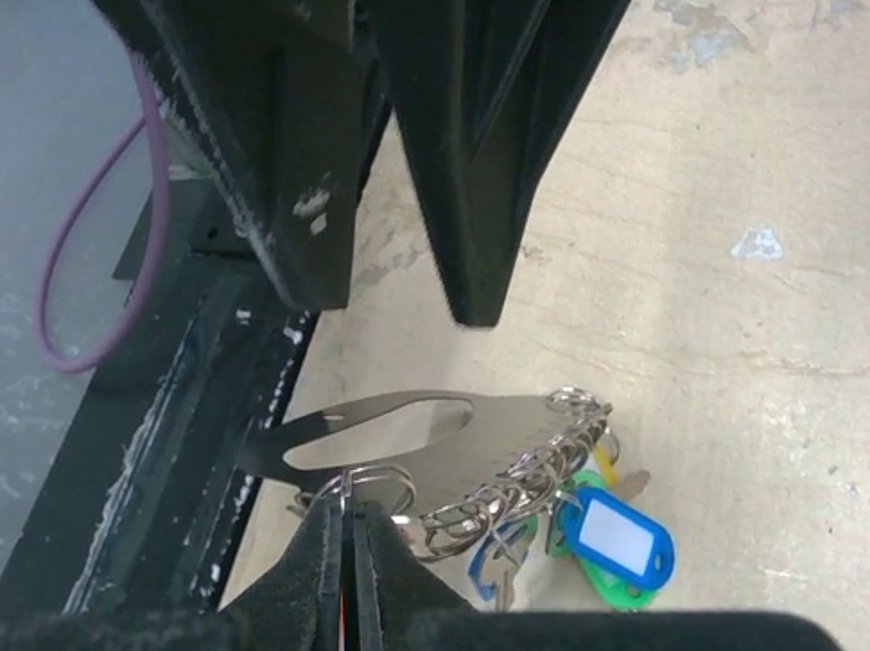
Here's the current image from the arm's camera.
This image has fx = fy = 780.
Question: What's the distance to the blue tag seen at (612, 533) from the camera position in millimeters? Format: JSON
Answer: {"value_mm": 238}

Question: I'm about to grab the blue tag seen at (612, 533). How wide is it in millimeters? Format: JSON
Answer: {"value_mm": 20}

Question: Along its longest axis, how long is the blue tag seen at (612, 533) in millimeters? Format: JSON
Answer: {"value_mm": 41}

